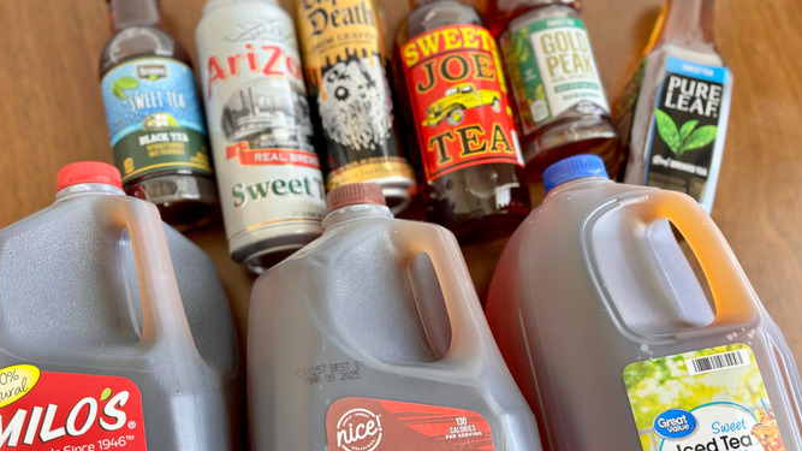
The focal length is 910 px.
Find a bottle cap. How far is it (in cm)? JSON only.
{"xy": [88, 174], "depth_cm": 54.7}
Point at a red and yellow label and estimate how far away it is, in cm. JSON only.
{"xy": [458, 100], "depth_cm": 62.0}
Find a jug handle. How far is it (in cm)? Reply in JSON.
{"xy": [153, 272], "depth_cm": 51.2}
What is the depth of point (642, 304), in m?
0.528
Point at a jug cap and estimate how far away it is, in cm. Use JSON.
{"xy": [574, 170], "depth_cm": 57.7}
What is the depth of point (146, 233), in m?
0.521
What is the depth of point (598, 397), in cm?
51.0
